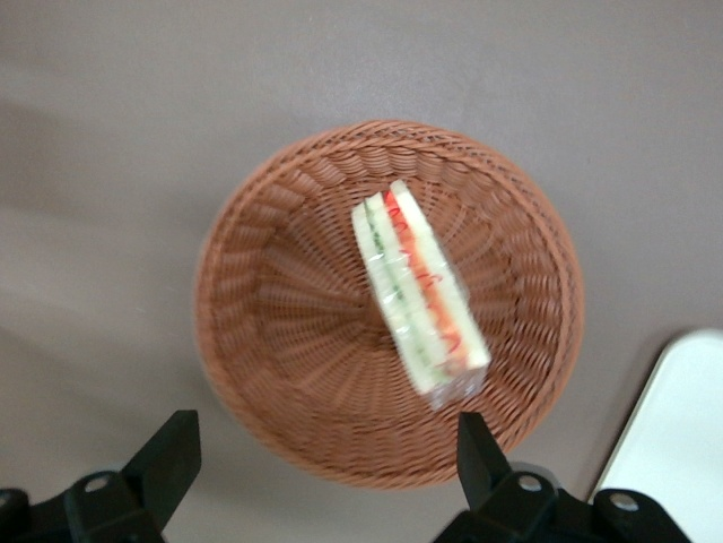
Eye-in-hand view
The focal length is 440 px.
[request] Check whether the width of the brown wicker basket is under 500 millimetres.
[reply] Yes.
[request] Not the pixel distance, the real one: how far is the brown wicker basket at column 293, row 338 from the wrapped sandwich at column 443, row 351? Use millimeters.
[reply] 166 millimetres.
